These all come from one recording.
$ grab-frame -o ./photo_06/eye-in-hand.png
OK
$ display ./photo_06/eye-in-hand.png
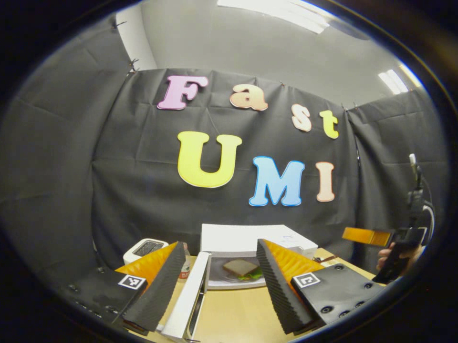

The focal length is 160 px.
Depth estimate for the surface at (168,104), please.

830 mm.

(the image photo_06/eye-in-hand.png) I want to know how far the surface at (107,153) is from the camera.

666 mm.

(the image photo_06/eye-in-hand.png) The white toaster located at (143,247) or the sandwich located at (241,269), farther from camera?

The sandwich.

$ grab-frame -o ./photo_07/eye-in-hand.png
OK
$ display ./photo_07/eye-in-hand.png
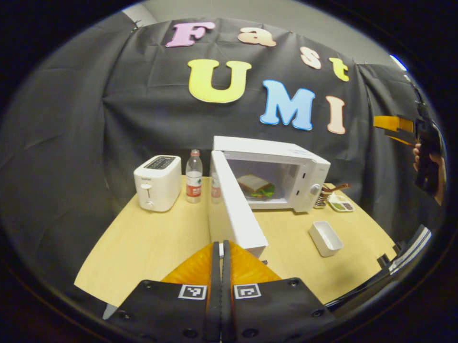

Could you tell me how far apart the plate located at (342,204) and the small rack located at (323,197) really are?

219 mm.

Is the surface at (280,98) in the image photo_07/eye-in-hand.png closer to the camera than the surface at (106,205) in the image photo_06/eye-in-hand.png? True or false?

False.

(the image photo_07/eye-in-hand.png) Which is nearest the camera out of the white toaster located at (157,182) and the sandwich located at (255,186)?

The white toaster.

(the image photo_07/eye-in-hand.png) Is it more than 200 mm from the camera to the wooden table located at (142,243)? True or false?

True.

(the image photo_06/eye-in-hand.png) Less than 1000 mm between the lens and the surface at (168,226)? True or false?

True.

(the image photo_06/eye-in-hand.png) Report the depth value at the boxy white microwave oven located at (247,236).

556 mm.

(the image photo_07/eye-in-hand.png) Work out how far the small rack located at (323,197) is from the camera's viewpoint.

632 mm.

